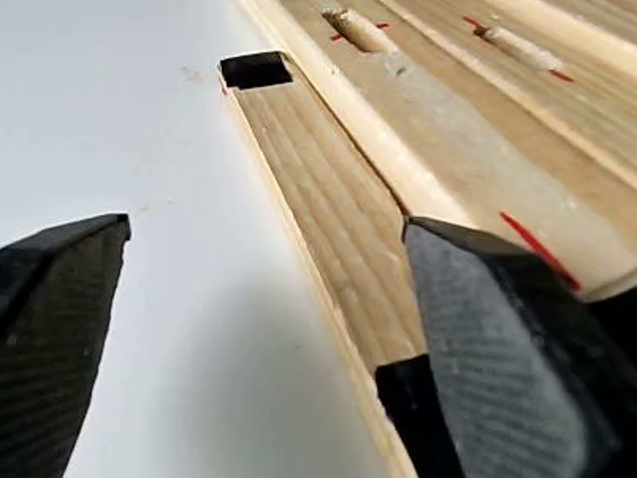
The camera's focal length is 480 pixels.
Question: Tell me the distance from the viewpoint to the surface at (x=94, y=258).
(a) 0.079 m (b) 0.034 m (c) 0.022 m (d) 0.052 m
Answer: (a) 0.079 m

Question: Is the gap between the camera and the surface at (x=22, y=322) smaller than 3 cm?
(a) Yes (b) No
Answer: (b) No

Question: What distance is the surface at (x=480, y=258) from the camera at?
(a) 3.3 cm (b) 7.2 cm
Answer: (b) 7.2 cm

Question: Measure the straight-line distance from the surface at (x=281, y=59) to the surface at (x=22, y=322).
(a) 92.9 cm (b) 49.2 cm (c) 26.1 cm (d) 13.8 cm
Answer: (d) 13.8 cm

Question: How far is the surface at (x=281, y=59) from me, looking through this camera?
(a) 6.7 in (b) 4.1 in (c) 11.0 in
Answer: (a) 6.7 in

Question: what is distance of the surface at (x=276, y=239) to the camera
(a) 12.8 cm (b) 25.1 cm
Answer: (a) 12.8 cm

